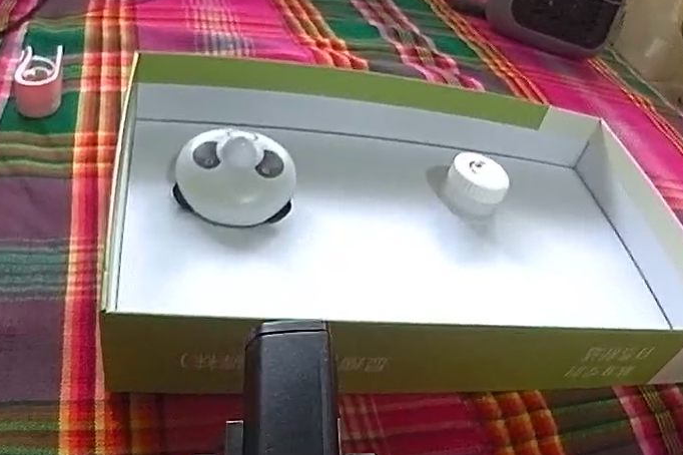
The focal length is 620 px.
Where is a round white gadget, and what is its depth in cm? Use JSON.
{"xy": [234, 177], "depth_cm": 22.3}
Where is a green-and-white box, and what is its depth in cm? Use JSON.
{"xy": [403, 353], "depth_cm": 17.6}
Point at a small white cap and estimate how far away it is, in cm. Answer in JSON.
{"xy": [475, 182], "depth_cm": 24.7}
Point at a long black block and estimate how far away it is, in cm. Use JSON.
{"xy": [289, 428], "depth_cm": 11.2}
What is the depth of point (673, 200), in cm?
32.7
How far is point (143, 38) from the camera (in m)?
0.32
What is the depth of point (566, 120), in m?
0.29
